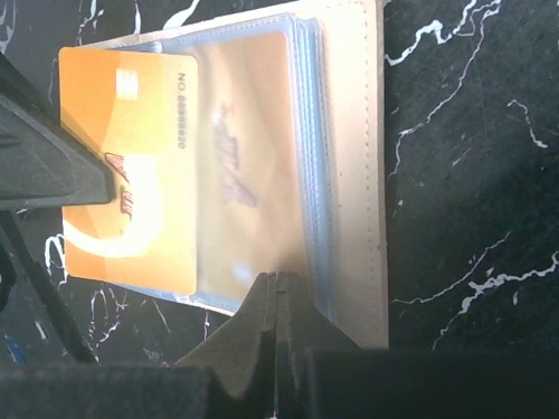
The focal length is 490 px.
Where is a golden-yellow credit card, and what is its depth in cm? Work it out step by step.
Pixel: (128, 91)
Edges: (129, 51), (129, 284)
Apparent span = 284 − 51 = 233 px
Physical span ≈ 8.5 cm
Depth = focal length × physical span ÷ apparent span = 490 × 8.5 ÷ 233 = 17.9 cm
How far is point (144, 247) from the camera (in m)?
0.179
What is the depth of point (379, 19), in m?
0.123
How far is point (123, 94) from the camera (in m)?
0.167
